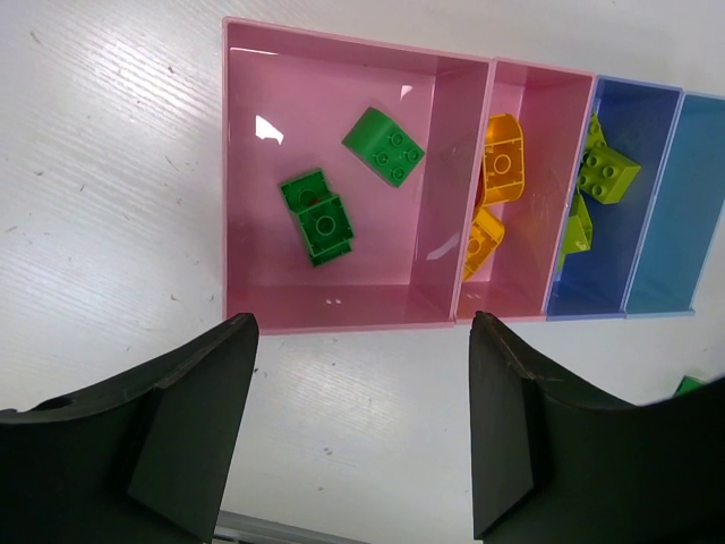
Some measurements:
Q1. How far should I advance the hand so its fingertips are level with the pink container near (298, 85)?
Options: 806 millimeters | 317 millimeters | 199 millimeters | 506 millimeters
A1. 199 millimeters

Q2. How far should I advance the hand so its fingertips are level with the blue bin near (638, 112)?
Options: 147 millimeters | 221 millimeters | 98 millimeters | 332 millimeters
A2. 221 millimeters

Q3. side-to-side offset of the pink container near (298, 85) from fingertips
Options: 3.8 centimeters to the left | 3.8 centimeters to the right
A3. 3.8 centimeters to the left

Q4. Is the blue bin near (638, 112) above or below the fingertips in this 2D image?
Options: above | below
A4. above

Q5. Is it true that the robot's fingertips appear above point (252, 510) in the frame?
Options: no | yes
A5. yes

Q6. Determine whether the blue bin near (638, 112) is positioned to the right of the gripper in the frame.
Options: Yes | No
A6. Yes

